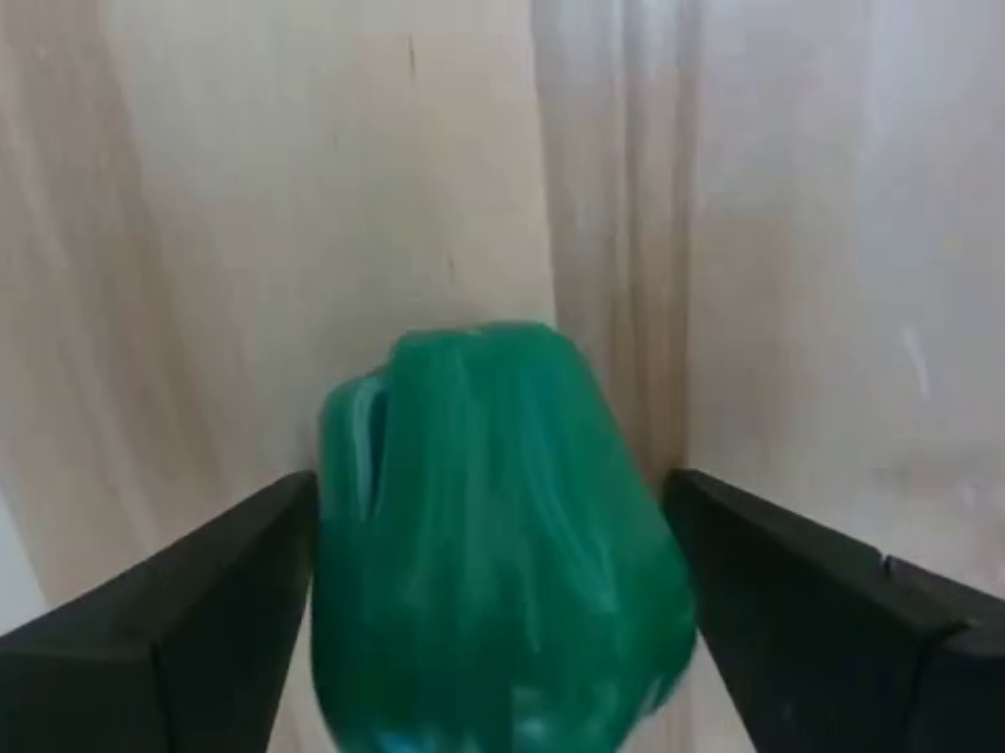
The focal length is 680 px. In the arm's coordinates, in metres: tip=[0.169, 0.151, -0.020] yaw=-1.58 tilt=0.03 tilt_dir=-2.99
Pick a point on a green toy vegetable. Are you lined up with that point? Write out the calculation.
Green toy vegetable: pixel (497, 549)
Spot straight below the gripper: (491, 498)
Offset right in the picture ~ -0.002 m
Offset up in the picture ~ 0.010 m (as if seen from straight overhead; perspective puts the point's pixel below the landing spot)
Picture right, in the arm's axes = (cos(yaw), sin(yaw)) = (cos(-1.58), sin(-1.58)) = (-0.009, -1.000)
Picture up, in the arm's axes = (-sin(yaw), cos(yaw)) = (1.000, -0.009)
Move = offset right * picture right + offset up * picture up = -0.002 * (-0.009, -1.000) + 0.010 * (1.000, -0.009) = (0.010, 0.002) m
Target = tip + move = (0.169, 0.151) + (0.010, 0.002) = (0.179, 0.153) m
Distance to move = sqrt(0.010**2 + 0.002**2) = 0.010 m
Lined up (within 0.02 m)? 0.010 < 0.02, so yes
